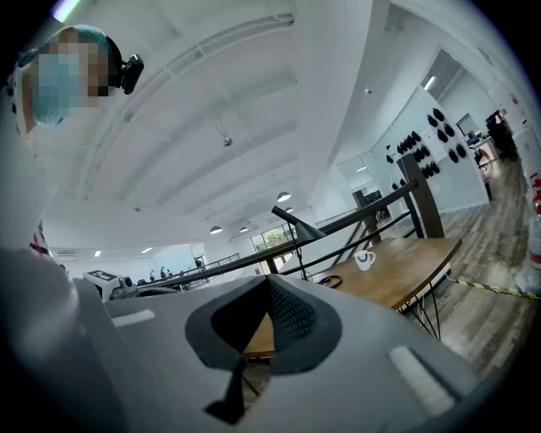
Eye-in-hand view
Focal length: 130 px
**Question:** i need the depth for the surface at (295, 156)
Report lengths in m. No need to be exact. Number only.
**Answer:** 5.1

**Question:** Depth-wise, the surface at (259, 122) or the surface at (193, 121): which comes first?
**Answer:** surface at (193, 121)

**Question:** Find the distance between the surface at (371, 138) and the camera. Report lengths in m. No need to be exact. Number only.
**Answer:** 3.2

**Question:** Estimate the distance between the camera and the surface at (180, 146). Report lengths in m. No need to be exact. Number only.
**Answer:** 2.7

**Question:** Give me the range from the camera to the surface at (156, 141). Report lengths in m. No need to be exact. Number only.
**Answer:** 2.2

**Question:** For this image, is the surface at (359, 232) less than 1 meter away from the camera? Write 1 for yes and 0 for no.
**Answer:** 0

**Question:** How far does the surface at (259, 122) sit from the surface at (156, 141)? Report lengths in m. No need to be exact. Number only.
**Answer:** 2.6

